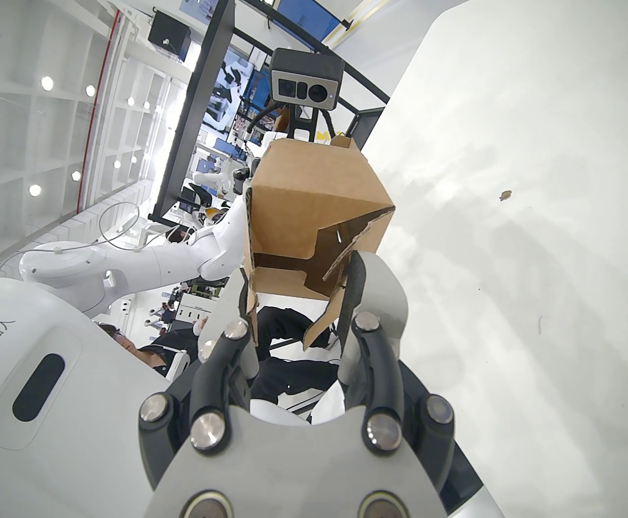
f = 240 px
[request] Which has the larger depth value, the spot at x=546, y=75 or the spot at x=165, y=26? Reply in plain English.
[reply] Of the spot at x=546, y=75 and the spot at x=165, y=26, the one with the larger depth is the spot at x=165, y=26.
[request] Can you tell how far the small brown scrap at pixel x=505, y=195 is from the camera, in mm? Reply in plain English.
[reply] From the viewpoint of this photo, the small brown scrap at pixel x=505, y=195 is 273 mm away.
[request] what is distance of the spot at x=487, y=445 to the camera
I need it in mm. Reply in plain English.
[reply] Measured from the camera, the spot at x=487, y=445 is 217 mm away.
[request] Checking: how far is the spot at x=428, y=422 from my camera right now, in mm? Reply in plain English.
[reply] The camera sees the spot at x=428, y=422 at a depth of 63 mm.
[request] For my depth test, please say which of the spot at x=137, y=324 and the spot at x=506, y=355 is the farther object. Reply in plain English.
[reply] From the camera's viewpoint, the farther of the spot at x=137, y=324 and the spot at x=506, y=355 is the spot at x=137, y=324.
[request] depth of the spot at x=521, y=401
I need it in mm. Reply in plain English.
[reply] In camera coordinates, the spot at x=521, y=401 has a depth of 207 mm.
